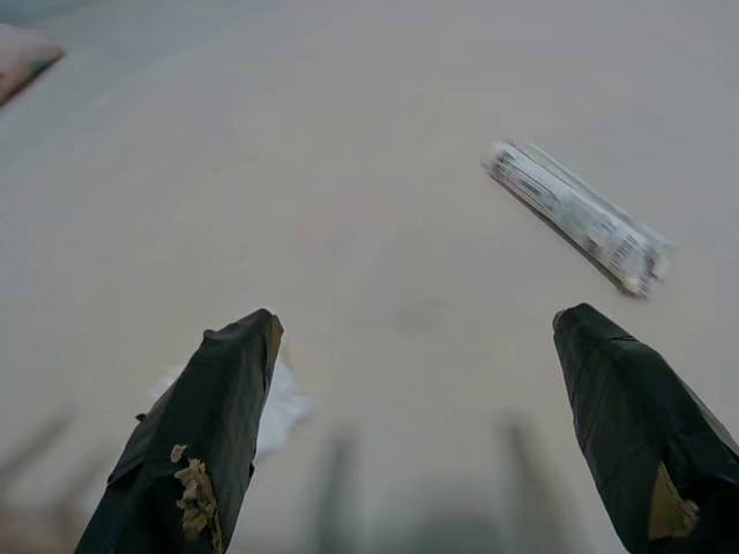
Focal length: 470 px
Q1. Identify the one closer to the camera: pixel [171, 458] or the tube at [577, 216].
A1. pixel [171, 458]

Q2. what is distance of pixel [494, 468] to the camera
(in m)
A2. 0.185

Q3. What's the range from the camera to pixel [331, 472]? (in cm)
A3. 20.2

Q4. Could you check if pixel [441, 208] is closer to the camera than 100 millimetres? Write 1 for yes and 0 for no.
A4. 0

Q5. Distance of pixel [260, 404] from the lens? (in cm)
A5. 9.4

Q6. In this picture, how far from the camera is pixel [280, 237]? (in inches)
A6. 12.1

